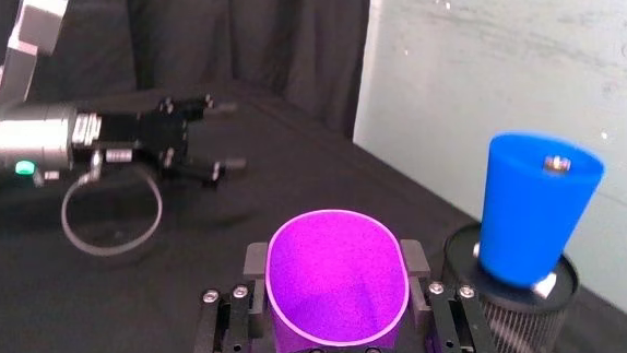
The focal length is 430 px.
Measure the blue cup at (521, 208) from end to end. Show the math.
Actual span ~ 9.5 cm
Opposite edges: (490, 272), (556, 139)
Span in pixels = sqrt((556 - 490)**2 + (272 - 139)**2) = 148 px
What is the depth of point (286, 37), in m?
0.936
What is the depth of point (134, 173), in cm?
54.8
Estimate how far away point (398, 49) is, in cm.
94.6
